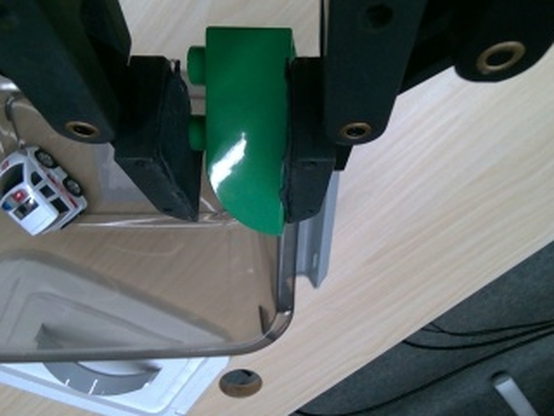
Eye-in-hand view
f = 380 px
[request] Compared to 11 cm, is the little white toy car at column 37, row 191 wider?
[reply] nope
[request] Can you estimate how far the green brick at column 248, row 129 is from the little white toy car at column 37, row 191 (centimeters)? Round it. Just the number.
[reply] 24
